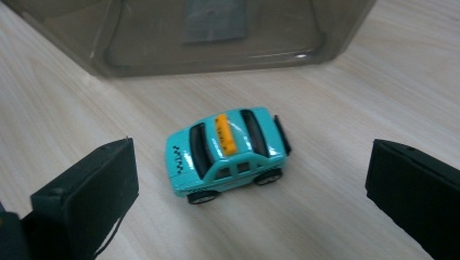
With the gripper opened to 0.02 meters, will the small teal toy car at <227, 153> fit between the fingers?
nope
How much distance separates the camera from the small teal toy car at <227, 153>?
Roughly 11.1 centimeters.
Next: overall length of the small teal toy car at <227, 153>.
Roughly 6.5 centimeters at its longest.
